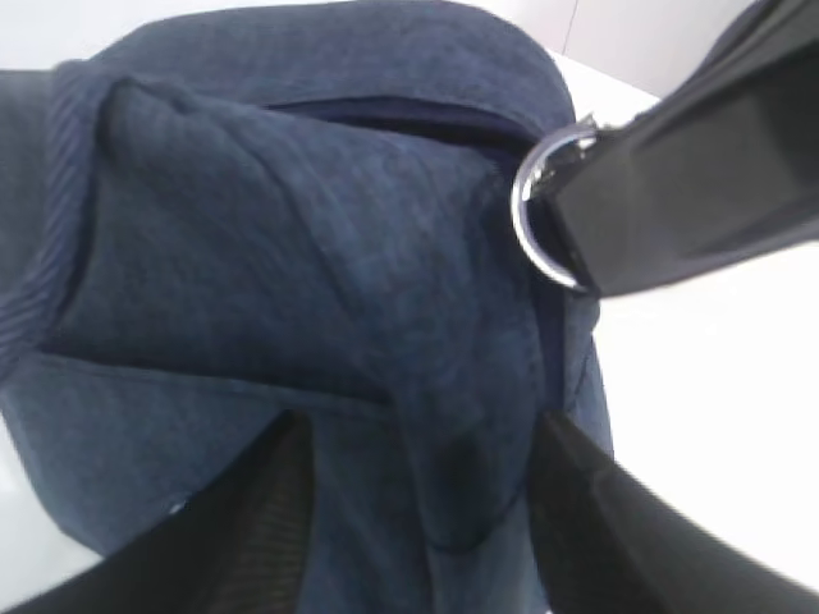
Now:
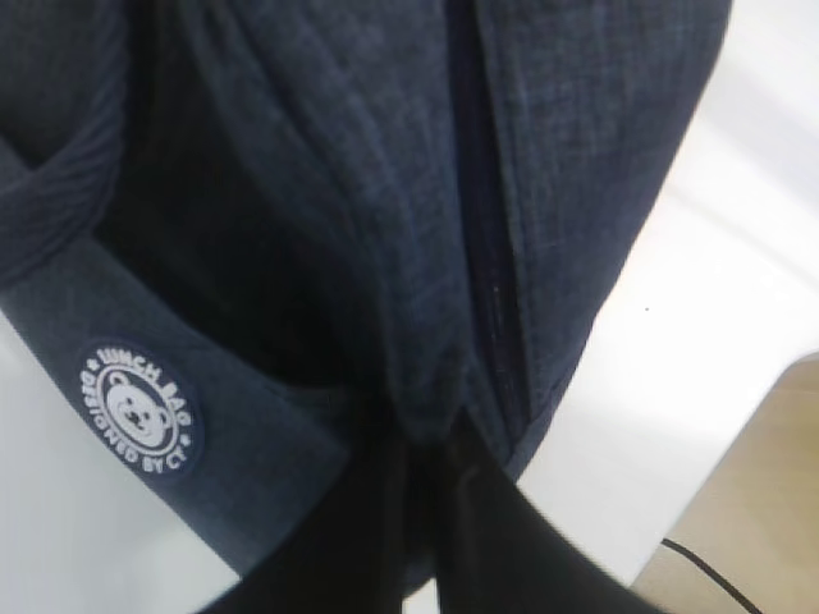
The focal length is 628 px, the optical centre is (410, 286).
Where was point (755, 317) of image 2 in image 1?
out of view
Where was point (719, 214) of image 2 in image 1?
[779, 550]
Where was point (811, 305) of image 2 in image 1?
out of view
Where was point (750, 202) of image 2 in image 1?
[808, 535]
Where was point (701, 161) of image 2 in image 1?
[750, 491]
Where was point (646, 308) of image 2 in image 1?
out of view
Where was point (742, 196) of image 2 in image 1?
[799, 528]
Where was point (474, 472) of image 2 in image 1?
on the gripper
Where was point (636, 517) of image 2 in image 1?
out of view
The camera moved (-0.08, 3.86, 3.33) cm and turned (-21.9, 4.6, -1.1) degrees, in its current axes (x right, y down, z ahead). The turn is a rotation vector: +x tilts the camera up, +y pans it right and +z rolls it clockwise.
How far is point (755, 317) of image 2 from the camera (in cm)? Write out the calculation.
Match in image 1: out of view, so can't triangulate
Depth ≈ 28.0 cm
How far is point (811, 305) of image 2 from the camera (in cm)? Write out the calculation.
Match in image 1: out of view, so can't triangulate
Depth ≈ 28.9 cm
